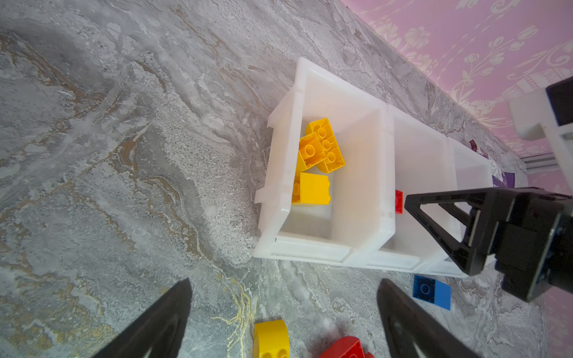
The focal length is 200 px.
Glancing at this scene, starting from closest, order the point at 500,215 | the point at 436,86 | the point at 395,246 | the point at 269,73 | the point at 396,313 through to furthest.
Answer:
the point at 396,313, the point at 500,215, the point at 269,73, the point at 395,246, the point at 436,86

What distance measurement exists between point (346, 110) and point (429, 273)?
246 millimetres

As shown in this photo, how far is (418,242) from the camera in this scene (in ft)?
0.907

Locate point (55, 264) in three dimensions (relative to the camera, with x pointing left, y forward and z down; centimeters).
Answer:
(17.6, 15.5, 6.4)

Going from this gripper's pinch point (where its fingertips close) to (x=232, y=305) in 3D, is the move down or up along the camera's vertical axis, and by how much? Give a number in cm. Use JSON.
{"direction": "down", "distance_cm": 7.2}

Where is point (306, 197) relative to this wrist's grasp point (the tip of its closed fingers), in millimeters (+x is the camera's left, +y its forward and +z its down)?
(-25, 127, -28)

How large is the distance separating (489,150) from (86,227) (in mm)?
791

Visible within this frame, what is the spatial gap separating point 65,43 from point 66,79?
33 millimetres

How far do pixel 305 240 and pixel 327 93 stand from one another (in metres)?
0.150

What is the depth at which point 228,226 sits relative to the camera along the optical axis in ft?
0.702

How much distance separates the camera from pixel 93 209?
0.558ft

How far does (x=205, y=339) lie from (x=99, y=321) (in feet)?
0.282

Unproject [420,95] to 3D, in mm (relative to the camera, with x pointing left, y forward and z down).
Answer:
(-289, 427, -159)

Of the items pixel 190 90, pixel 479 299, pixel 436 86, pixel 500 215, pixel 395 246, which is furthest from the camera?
pixel 436 86

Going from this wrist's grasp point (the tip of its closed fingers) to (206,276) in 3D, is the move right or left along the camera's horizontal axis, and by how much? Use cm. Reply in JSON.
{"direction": "left", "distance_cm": 7.6}

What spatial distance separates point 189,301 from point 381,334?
293 millimetres

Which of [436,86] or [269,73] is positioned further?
[436,86]

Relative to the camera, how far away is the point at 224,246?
209 millimetres

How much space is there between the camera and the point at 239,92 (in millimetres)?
248

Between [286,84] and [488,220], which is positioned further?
[286,84]

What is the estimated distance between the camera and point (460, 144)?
0.296 metres

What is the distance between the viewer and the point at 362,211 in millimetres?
220

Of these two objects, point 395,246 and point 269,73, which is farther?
point 395,246

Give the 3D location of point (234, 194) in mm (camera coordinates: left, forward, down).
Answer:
(55, 223, 19)

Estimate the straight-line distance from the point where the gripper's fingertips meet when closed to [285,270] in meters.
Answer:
0.148

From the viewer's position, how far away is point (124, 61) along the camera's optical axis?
20.0 cm

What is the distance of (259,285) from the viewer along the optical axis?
21.8 cm
